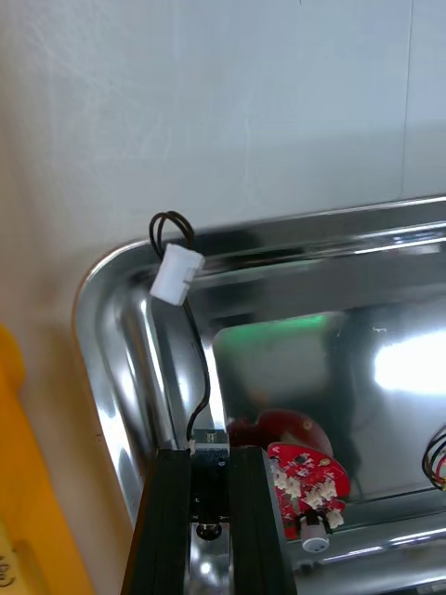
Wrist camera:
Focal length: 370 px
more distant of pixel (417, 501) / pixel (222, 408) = pixel (417, 501)
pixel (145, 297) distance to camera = 17.8 cm
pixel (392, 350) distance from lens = 20.4 cm
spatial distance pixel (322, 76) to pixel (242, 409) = 17.1 cm
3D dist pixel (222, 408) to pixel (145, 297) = 7.9 cm
